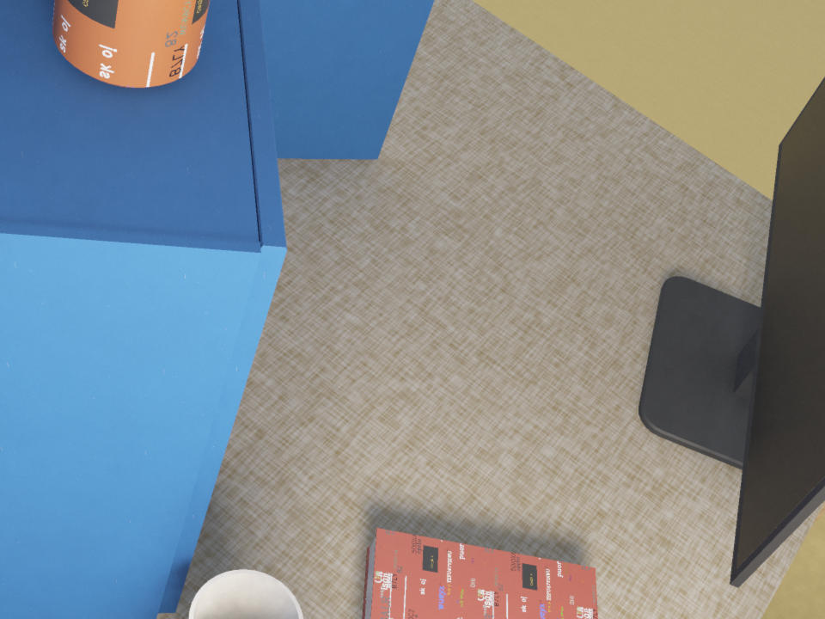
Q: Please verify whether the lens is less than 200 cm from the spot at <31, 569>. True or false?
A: True
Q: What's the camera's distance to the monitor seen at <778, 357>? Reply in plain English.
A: 118.3 cm.
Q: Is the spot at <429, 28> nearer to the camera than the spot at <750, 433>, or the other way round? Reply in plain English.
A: The spot at <750, 433> is nearer.
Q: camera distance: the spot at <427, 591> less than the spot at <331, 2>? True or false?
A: True
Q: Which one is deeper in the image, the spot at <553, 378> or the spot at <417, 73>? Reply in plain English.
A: The more distant is the spot at <417, 73>.
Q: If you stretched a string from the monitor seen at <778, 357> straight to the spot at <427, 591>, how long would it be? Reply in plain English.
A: About 39.1 cm apart.
